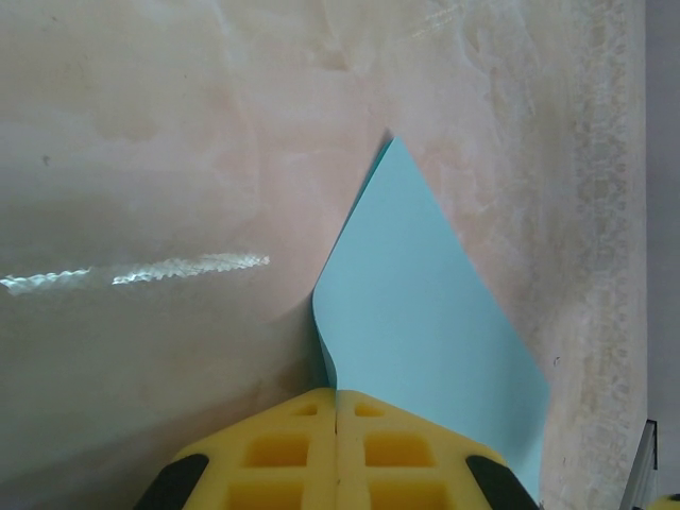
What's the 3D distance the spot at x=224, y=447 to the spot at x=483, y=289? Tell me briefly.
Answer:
12.9 cm or so.
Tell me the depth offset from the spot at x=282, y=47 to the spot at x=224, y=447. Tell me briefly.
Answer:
Approximately -2.5 cm.
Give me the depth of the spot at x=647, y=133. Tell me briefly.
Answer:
Somewhere near 61.8 cm.
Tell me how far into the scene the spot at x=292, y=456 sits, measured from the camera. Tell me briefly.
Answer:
Around 7.2 cm.
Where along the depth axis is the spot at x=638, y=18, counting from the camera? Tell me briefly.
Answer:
48.4 cm from the camera.
